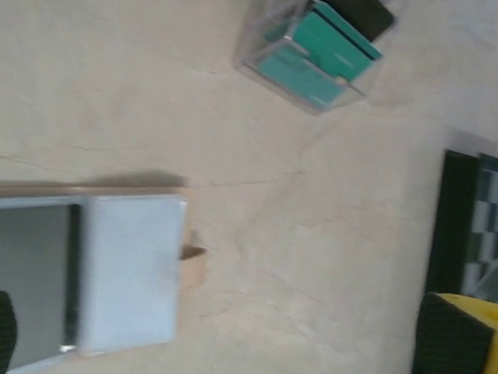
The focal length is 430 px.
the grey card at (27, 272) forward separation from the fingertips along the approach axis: 11 cm.
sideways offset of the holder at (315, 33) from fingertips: Right: 7 cm.
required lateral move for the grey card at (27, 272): Left.
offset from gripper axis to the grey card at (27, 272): Left: 10 cm, then down: 8 cm.
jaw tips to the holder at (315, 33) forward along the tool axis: 24 cm.
